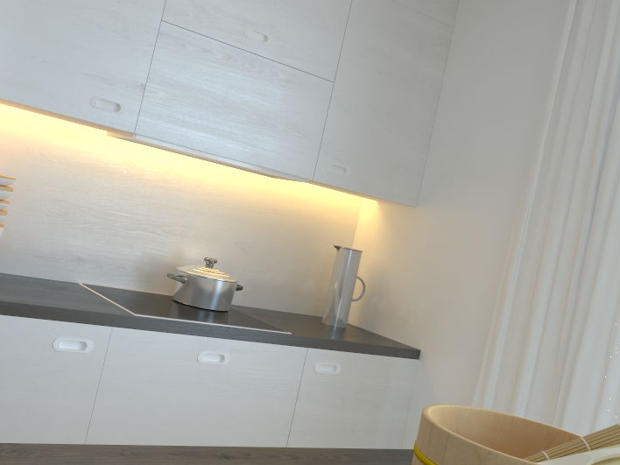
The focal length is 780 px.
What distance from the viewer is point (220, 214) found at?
3396mm

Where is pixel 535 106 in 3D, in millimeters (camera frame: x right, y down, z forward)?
(905, -506, 3087)

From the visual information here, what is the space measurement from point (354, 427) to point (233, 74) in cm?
149

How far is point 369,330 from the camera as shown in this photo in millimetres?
3657

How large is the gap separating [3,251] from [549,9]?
2341 mm

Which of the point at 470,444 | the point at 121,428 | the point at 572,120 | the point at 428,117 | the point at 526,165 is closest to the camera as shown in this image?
the point at 470,444

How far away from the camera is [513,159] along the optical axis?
313 centimetres

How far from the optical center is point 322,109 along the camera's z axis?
3.16m

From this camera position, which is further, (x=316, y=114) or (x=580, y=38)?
(x=316, y=114)

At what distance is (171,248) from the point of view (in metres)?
3.28

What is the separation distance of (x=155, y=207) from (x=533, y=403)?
1.64m

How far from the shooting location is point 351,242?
3.85 m

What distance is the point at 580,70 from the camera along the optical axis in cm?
289

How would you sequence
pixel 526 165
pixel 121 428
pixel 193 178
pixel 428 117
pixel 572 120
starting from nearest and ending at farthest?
pixel 121 428, pixel 572 120, pixel 526 165, pixel 193 178, pixel 428 117

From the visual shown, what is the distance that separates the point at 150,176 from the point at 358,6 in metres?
1.13

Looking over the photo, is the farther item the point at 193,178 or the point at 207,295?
the point at 193,178

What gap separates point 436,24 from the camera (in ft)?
11.4

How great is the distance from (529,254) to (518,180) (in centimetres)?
33

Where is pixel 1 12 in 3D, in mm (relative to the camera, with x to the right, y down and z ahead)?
(-979, -695, 2389)

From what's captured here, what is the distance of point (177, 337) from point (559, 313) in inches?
52.6

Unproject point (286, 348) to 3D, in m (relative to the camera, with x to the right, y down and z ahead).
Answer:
(-0.09, 0.43, 2.97)

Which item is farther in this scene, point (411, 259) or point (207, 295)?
point (411, 259)

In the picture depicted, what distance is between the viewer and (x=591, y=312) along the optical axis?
263 centimetres
